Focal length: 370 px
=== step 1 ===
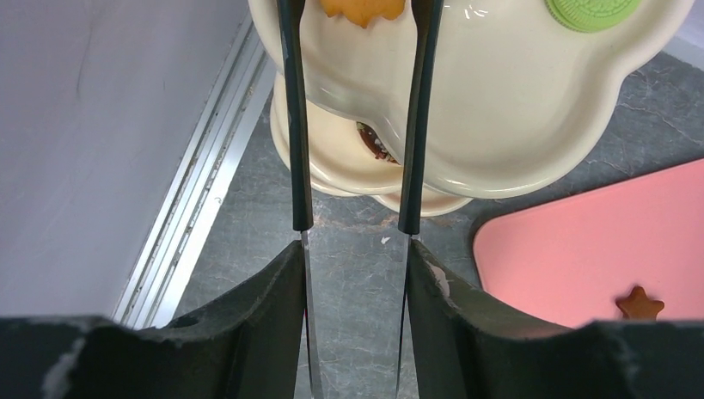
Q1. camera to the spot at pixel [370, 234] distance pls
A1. About 41.7 cm.

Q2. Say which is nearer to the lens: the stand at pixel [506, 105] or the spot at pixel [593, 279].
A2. The stand at pixel [506, 105], it seems.

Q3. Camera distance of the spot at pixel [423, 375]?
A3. 10.1 cm from the camera.

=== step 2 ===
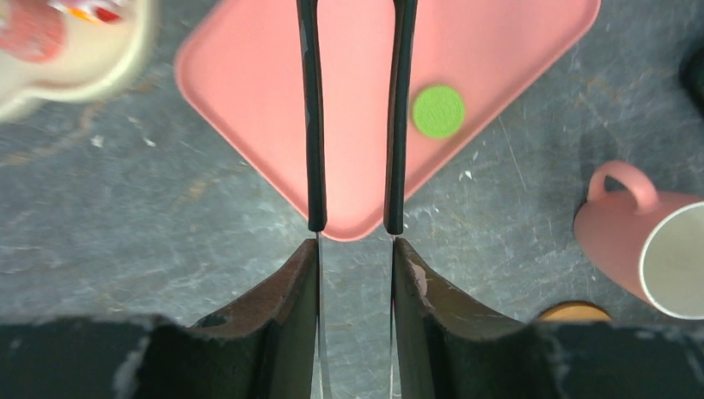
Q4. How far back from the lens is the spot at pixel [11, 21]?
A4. Around 28.7 cm.

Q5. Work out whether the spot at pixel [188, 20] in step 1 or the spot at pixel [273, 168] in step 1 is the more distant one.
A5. The spot at pixel [273, 168] in step 1 is further.

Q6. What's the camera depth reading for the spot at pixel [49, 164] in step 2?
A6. Roughly 34.1 cm.

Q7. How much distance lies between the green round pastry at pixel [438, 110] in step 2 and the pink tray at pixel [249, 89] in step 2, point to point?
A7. The distance is about 16.2 cm.

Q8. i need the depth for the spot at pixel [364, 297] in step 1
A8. The depth is 42.1 cm.

